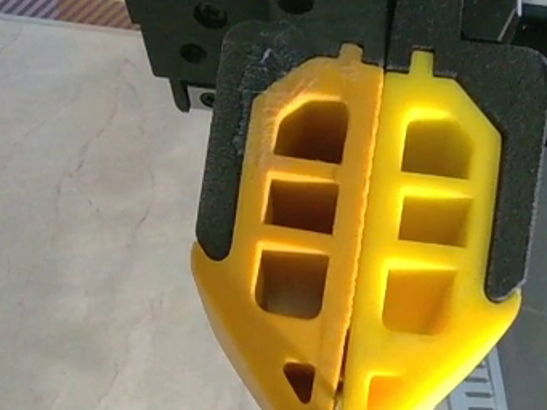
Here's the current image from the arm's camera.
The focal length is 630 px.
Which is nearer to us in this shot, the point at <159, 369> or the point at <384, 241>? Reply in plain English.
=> The point at <384, 241> is nearer the lens.
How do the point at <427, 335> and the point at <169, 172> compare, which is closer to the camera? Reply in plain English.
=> Should be the point at <427, 335>.
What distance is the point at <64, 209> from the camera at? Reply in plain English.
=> Looks like 18.6 inches.
